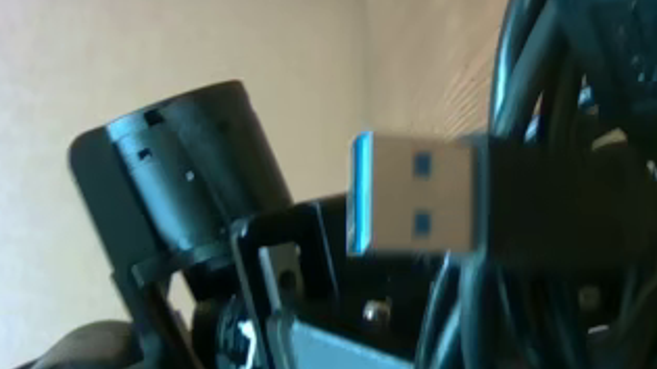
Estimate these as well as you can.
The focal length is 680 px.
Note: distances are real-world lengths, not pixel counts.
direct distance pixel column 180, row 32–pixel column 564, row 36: 91.1 centimetres
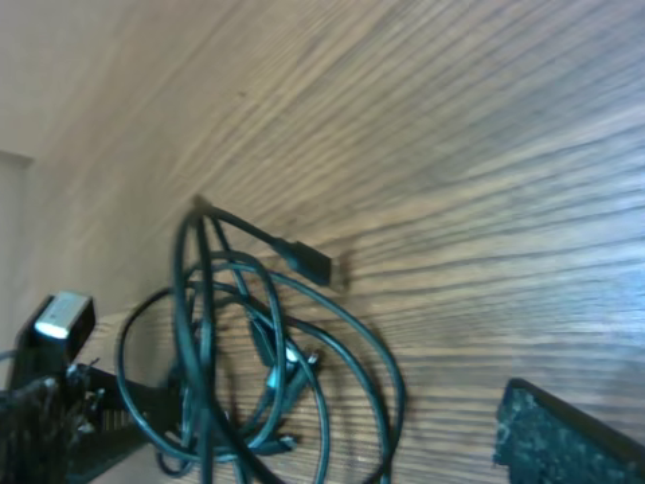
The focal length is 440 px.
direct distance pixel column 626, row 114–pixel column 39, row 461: 18.9 centimetres
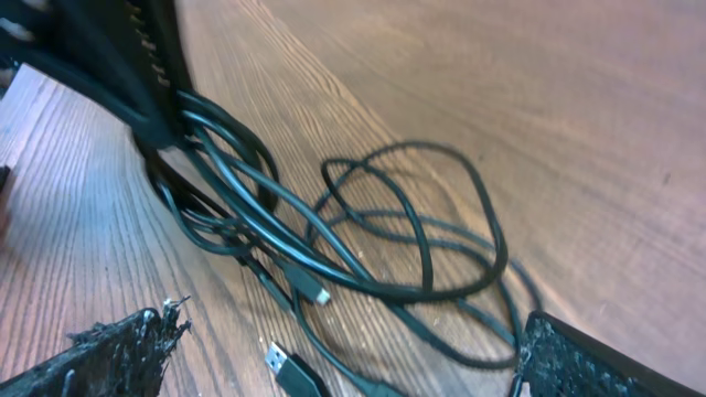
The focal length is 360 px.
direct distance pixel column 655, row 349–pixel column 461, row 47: 34.5 centimetres
